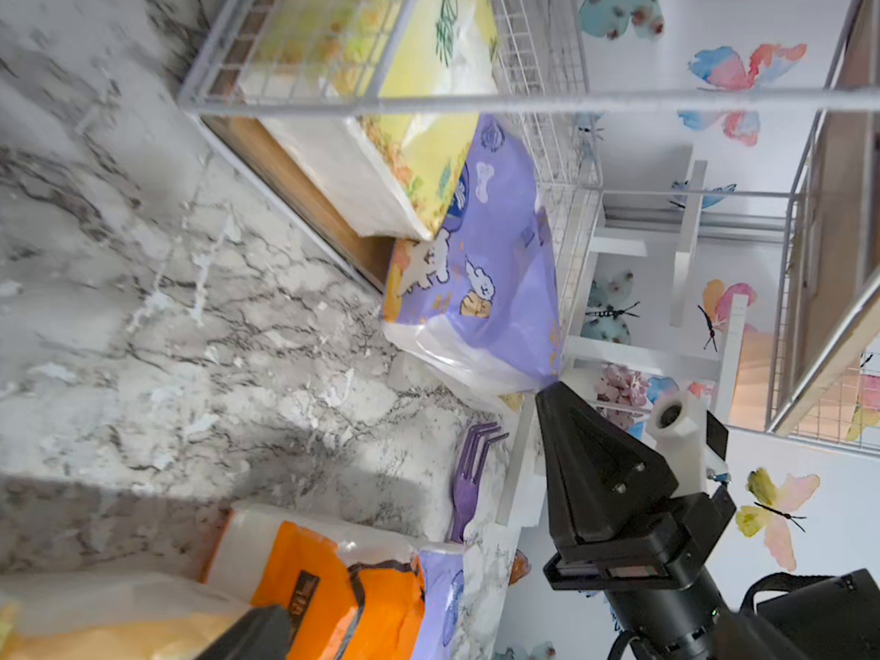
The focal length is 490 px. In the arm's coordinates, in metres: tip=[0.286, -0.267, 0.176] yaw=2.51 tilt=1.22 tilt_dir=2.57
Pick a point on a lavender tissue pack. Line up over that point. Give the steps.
Lavender tissue pack: pixel (471, 284)
Spot straight below the gripper: (2, 462)
Error right in the image: about 0.169 m
Error up in the image: about 0.013 m
Image right, in the arm's axes = (cos(yaw), sin(yaw)) = (cos(2.51), sin(2.51)) = (-0.807, 0.590)
Image up, in the arm's axes = (-sin(yaw), cos(yaw)) = (-0.590, -0.807)
Move = error right * image right + error up * image up = 0.169 * (-0.807, 0.590) + 0.013 * (-0.590, -0.807) = (-0.144, 0.089) m
Goal = tip + move = (0.286, -0.267) + (-0.144, 0.089) = (0.142, -0.178) m
Length of the move = sqrt((-0.144)^2 + 0.089^2) = 0.169 m
Lined up to begin with (within 0.02 m)? 0.169 >= 0.02, so no
